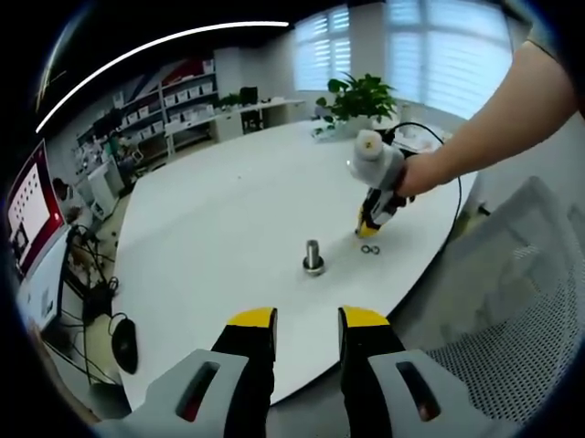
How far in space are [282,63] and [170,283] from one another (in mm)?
4716

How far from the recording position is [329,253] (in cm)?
36.2

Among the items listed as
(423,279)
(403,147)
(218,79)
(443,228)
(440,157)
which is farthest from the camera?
(218,79)

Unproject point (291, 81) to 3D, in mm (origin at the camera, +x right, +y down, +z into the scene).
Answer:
(-279, -3040, 3377)

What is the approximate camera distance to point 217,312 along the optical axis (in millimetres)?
272

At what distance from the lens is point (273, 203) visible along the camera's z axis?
19.63 inches

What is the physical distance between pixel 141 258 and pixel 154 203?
0.30m

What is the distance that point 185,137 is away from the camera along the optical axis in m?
3.83

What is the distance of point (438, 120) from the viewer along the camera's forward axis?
67.12 inches

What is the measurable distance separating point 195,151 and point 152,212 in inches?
143.34

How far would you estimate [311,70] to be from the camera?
2852 mm

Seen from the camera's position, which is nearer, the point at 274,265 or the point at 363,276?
the point at 363,276

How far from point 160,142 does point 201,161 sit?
445.9cm

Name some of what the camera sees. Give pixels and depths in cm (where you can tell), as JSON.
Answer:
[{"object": "potted plant", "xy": [366, 95], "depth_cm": 76.2}, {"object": "white round table", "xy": [228, 219], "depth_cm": 45.6}, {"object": "short threaded stud", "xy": [313, 255], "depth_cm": 30.3}, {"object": "mesh chair", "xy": [513, 302]}]

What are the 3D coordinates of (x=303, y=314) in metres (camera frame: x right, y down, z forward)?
(0.000, 0.140, 0.271)

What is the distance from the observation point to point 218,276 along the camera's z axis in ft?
1.08

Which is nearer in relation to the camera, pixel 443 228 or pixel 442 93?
pixel 443 228

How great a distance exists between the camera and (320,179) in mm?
587
